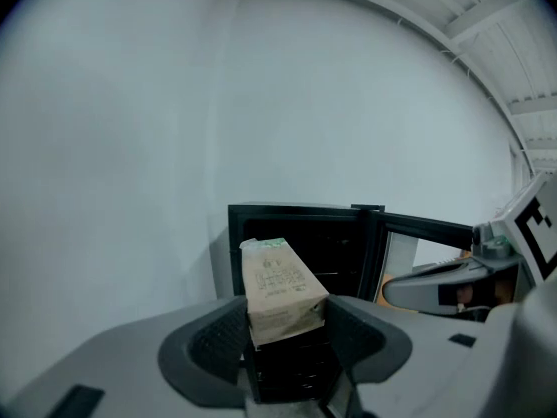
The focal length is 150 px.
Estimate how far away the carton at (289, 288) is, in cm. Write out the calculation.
Real size ≈ 5.2 cm
Endpoints: (245, 294), (321, 284)
Size in pixels = sqrt((321 - 245)^2 + (294 - 284)^2) = 77 px
Distance from the camera = focal length * real size / size in pixels = 150 * 5.2 / 77 = 10.1 cm
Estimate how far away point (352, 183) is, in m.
0.702
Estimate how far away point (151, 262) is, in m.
0.434
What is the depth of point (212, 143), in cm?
59.5
